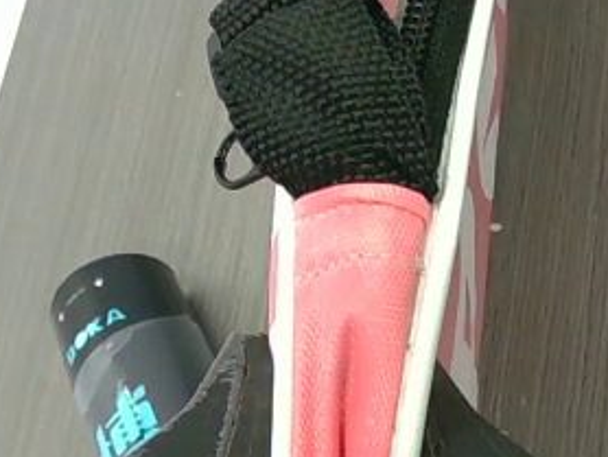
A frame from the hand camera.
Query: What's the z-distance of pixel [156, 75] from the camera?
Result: 55.6 centimeters
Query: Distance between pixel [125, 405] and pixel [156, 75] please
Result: 25.8 centimeters
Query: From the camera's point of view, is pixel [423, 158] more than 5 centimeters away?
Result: yes
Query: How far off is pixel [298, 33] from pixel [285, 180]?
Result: 1.7 centimeters
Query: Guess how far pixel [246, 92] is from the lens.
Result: 10.2 centimeters
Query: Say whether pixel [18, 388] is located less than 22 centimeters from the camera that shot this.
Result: no
